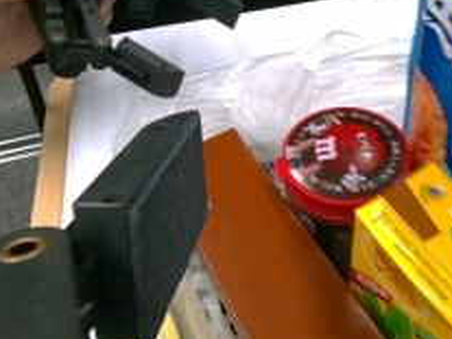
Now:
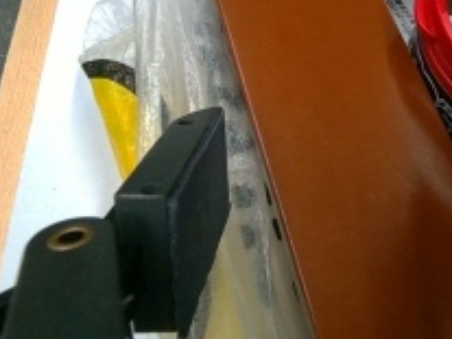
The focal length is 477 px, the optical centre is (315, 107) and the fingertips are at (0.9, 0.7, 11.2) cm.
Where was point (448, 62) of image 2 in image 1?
[297, 194]
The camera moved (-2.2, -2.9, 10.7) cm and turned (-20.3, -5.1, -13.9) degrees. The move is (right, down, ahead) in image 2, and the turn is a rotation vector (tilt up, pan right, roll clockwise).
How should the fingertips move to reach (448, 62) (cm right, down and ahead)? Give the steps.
Match in image 1: (297, 194)
Lens distortion: small
With the camera's turn undone = (297, 194) rotated by (20.3, 5.1, 13.9) degrees = (340, 23)
Shift in x = 340 − 448 = -108 px
Pixels from centre = 340 − 315 = 25 px
Depth = (focal length × move right − pixels from centre × move ahead) / shift = (477 × (-2.2) − 25 × 10.7) / (-108) = (-1049.4 − 267.5) / (-108) = -1316.9 / (-108) = 12.2 cm
Right of the camera = (x − centre x) × depth / focal length = (448 − 315) × 12.2 / 477 = 3.4 cm
Down from the camera = (y − centre y) × depth / focal length = (62 − 107) × 12.2 / 477 = -1.2 cm
Offset = (right, down, depth) − fingertips = (3.4, -1.2, 12.2) − (0.9, 0.7, 11.2) = (2.5, -1.9, 1.0) cm
Is that point where the fingertips would close? maybe
